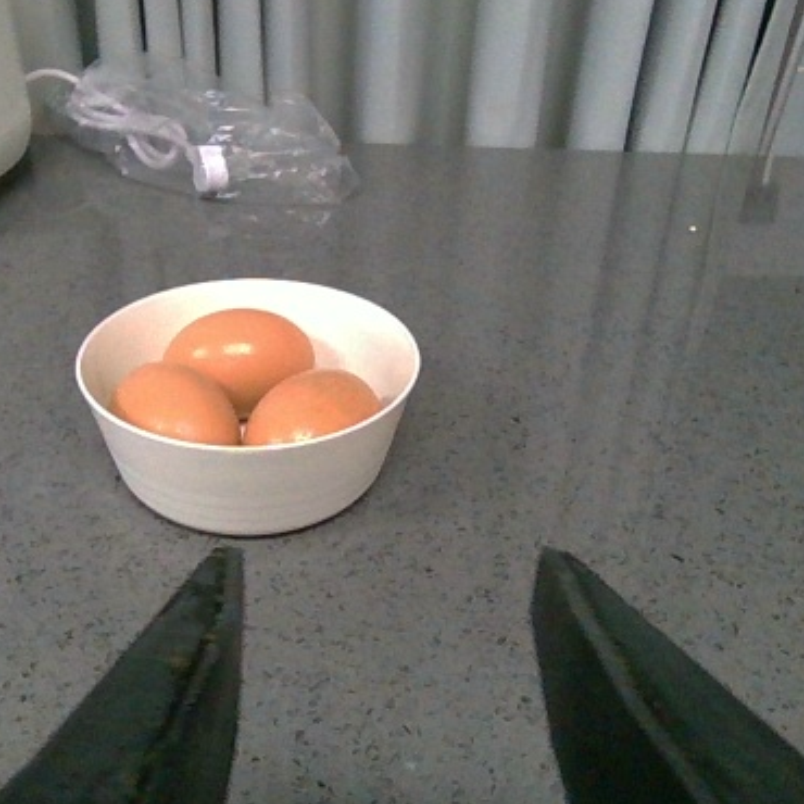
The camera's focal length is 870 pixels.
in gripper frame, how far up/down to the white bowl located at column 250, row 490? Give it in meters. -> Shift 0.095 meters down.
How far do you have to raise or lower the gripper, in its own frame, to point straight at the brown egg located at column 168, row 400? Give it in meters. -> Move 0.079 meters down.
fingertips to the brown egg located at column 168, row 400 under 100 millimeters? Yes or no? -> no
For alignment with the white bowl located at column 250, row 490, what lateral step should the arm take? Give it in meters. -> About 0.025 meters to the left, I think.
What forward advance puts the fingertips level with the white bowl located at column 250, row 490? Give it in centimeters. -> The white bowl located at column 250, row 490 is 14.0 centimeters ahead.
